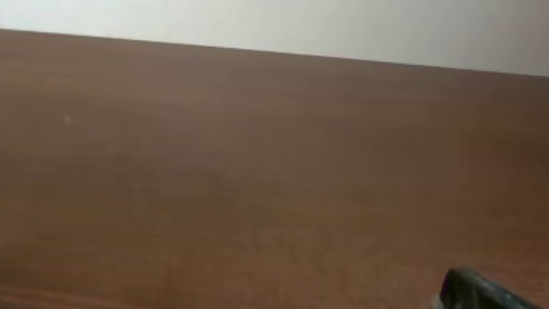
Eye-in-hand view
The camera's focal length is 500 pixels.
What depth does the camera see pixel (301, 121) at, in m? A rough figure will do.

0.49 metres.

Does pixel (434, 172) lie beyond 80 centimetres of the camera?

no

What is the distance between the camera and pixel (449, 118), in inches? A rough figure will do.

Roughly 21 inches.

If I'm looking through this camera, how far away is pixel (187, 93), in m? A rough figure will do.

0.51 metres, roughly.

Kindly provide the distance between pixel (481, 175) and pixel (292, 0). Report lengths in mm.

They're about 280 millimetres apart.

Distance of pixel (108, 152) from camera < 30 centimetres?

no

